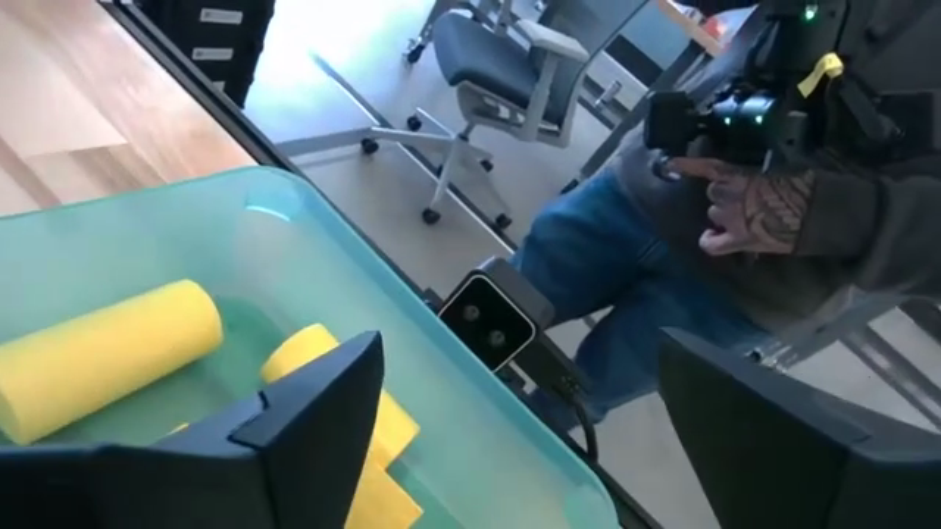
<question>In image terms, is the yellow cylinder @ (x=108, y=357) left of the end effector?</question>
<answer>yes</answer>
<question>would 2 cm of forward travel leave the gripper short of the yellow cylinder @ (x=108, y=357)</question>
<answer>yes</answer>
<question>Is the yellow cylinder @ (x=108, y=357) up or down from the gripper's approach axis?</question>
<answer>down</answer>
